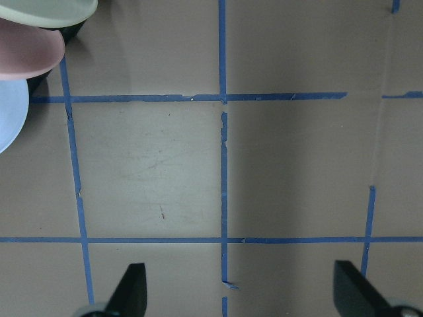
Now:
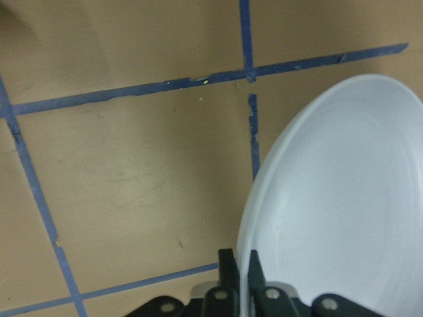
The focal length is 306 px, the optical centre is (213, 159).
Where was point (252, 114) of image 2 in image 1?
[222, 126]
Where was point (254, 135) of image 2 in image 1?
[223, 142]
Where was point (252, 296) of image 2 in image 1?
on the gripper
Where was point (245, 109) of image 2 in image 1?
[218, 122]
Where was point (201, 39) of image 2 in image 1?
[192, 71]
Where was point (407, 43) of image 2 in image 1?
[346, 93]
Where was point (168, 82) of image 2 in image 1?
[167, 95]
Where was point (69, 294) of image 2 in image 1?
[79, 236]
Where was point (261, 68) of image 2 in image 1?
[231, 95]
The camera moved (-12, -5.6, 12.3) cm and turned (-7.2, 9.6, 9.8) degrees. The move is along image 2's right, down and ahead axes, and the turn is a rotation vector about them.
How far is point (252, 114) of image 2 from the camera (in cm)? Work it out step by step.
Match in image 1: (222, 126)
Lens distortion: small
Without the rotation = (222, 126) rotated by (7.2, -9.6, -9.8) degrees = (161, 89)
Disparity in x = 161 - 252 = -91 px
Pixels from centre = 161 - 213 = -52 px
Depth = (focal length * move right - pixels from centre * move ahead) / disparity = (306 * (-12) - (-52) * 12.3) / (-91) = (-3672 - (-639.6)) / (-91) = -3032.4 / (-91) = 33.3 cm
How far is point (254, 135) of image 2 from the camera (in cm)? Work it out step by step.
Match in image 1: (223, 142)
Lens distortion: small
Without the rotation = (223, 142) rotated by (7.2, -9.6, -9.8) degrees = (165, 106)
Disparity in x = 165 - 254 = -89 px
Pixels from centre = 165 - 213 = -48 px
Depth = (focal length * move right - pixels from centre * move ahead) / disparity = (306 * (-12) - (-48) * 12.3) / (-89) = (-3672 - (-590.4)) / (-89) = -3081.6 / (-89) = 34.6 cm
